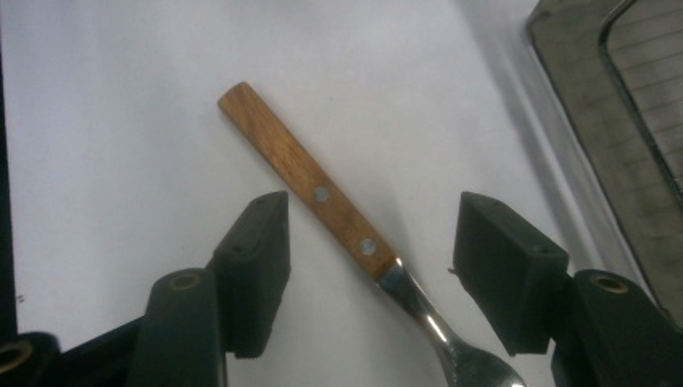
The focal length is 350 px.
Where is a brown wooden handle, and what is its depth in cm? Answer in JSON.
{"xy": [242, 105], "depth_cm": 14.6}
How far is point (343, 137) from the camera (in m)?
0.153
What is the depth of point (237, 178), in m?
0.149
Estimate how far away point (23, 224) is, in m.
0.145
